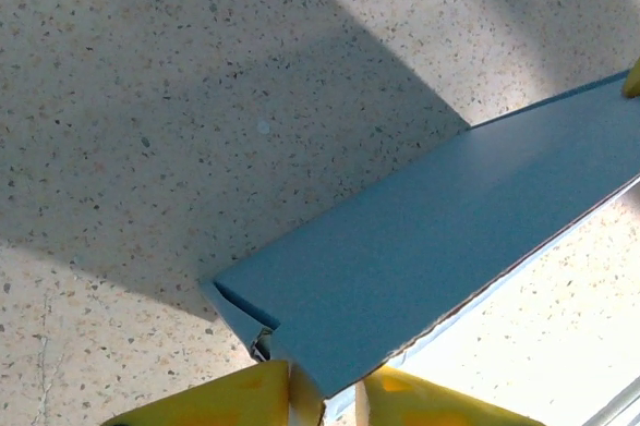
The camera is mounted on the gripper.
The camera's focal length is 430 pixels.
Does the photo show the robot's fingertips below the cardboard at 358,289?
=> yes
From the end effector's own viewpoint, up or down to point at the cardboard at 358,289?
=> up
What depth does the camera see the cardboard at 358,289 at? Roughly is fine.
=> 10 centimeters
